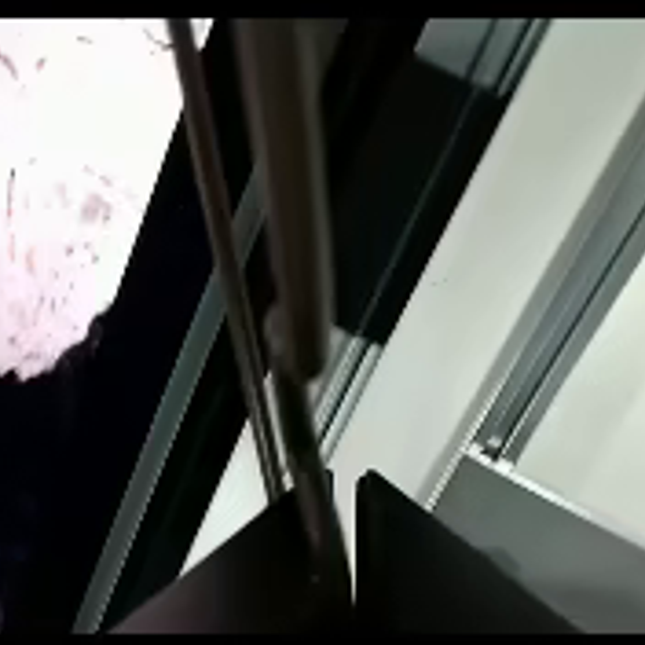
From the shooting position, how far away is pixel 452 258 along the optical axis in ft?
1.03

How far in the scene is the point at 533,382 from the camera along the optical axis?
1.014 ft

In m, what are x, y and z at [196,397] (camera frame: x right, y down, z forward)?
(-0.056, 0.033, 0.388)

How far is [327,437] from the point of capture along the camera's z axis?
35.3 centimetres

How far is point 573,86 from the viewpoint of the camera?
0.29 m

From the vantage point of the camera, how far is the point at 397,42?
0.31m

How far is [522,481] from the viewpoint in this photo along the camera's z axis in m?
0.31

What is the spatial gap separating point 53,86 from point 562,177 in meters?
0.20

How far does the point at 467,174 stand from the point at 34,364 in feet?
0.70

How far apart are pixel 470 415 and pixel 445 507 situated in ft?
0.12

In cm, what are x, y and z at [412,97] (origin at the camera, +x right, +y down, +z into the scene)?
(3.1, -7.7, 30.3)

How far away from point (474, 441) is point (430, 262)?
0.218ft

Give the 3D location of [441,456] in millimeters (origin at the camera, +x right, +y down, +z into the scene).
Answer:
(46, 51, 337)

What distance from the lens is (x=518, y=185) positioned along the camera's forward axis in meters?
0.30

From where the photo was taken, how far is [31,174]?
0.37 m

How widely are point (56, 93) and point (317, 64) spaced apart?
0.11 metres

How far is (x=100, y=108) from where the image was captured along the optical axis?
0.35 meters

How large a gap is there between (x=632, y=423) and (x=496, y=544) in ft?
0.21
